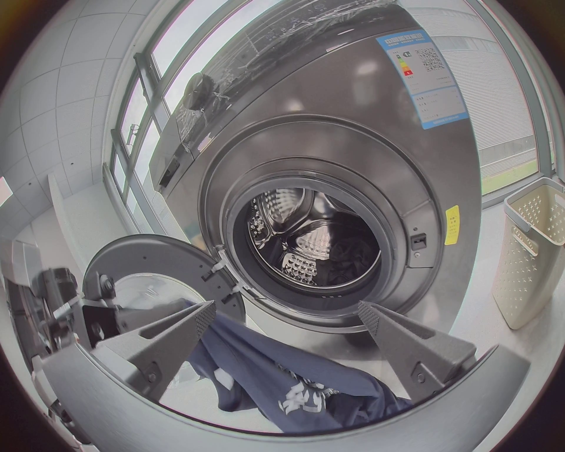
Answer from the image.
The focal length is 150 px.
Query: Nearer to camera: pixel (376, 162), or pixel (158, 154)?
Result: pixel (376, 162)
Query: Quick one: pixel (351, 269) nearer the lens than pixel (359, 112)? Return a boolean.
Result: false
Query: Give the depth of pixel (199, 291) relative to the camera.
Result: 31.2 centimeters
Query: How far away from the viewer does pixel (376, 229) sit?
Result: 18.1 centimeters
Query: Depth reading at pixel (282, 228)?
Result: 61.5 centimeters
